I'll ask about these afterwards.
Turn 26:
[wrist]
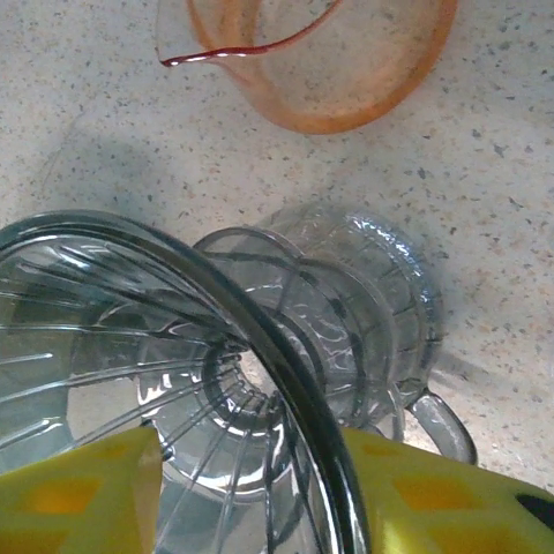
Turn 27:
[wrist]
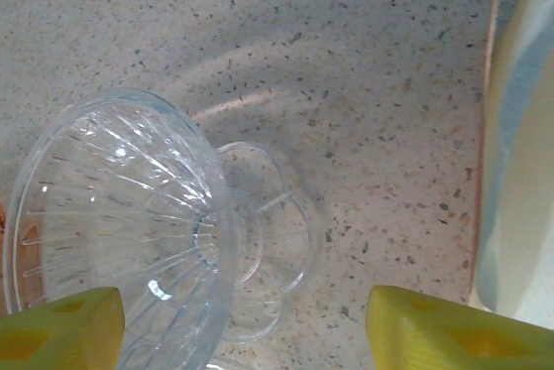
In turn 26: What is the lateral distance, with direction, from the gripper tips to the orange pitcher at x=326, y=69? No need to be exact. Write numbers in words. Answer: right four centimetres
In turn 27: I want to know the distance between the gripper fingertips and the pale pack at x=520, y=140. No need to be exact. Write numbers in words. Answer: twelve centimetres
